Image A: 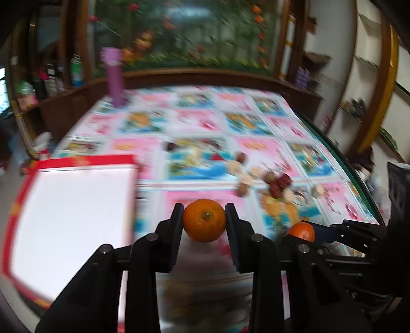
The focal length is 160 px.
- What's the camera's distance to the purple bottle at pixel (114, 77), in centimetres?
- I'd estimate 39.8 cm.
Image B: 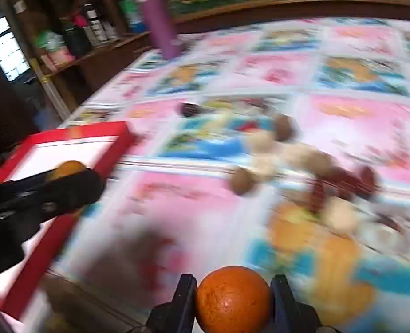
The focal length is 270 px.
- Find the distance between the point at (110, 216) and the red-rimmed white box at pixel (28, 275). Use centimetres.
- I'd say 10.0 cm.
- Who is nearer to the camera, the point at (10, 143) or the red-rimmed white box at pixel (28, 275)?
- It looks like the red-rimmed white box at pixel (28, 275) is nearer.
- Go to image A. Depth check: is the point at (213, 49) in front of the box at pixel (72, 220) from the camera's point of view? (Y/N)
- N
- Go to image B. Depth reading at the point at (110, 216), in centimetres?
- It's roughly 24.9 cm from the lens.
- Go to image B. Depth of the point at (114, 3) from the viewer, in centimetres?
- Looks like 141.1 cm.
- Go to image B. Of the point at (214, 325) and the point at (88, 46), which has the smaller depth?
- The point at (214, 325), I think.
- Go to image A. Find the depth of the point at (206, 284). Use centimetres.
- 14.7 cm or so.
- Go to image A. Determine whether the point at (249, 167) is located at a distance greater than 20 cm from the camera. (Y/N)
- Y
